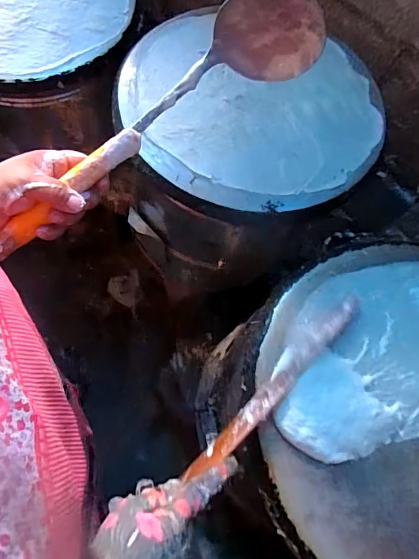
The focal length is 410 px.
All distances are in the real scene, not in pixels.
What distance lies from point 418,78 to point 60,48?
1.969 feet

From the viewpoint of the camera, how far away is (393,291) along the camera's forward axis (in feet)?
1.74

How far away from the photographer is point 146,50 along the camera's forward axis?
1.883ft

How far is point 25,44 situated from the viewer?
1.766ft

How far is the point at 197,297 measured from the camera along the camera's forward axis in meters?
1.25

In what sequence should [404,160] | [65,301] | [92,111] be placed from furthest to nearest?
1. [65,301]
2. [404,160]
3. [92,111]

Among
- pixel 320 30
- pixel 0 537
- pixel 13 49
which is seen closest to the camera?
pixel 0 537

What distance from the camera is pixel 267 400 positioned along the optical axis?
46.2 centimetres

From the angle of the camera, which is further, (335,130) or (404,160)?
(404,160)

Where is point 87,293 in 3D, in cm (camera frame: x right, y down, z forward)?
(-41.9, 3.8, 135.6)

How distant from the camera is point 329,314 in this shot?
504 millimetres

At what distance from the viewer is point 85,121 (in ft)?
2.35

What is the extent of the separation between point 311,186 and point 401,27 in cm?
37.2

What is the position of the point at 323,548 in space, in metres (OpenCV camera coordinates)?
(0.094, 0.237, 0.456)

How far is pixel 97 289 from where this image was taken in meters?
1.37

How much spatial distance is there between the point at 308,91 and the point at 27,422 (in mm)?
559

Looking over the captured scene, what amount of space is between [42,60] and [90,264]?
90.5 centimetres

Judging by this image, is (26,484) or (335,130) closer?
(26,484)

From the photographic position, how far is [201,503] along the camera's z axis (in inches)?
16.01

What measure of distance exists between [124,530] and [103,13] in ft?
2.18

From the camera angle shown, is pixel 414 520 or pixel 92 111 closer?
pixel 414 520

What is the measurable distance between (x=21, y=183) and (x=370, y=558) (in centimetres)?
46.3

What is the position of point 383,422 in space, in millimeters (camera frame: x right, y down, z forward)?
(160, 130, 476)
